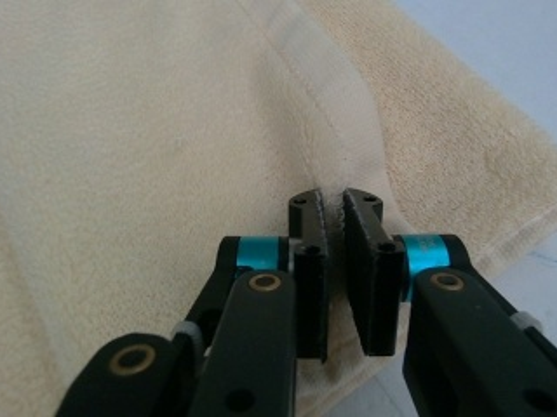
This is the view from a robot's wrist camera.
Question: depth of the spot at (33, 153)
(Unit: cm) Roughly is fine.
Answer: 14 centimeters.

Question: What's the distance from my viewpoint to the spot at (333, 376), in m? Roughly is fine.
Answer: The depth is 0.09 meters.

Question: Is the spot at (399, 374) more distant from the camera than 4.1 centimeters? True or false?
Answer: True.

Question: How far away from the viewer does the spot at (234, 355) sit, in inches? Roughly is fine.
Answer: It's about 2 inches away.

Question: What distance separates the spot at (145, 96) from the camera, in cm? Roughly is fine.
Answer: The depth is 15 centimeters.

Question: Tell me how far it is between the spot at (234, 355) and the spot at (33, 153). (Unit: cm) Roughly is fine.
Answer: That's roughly 13 centimeters.

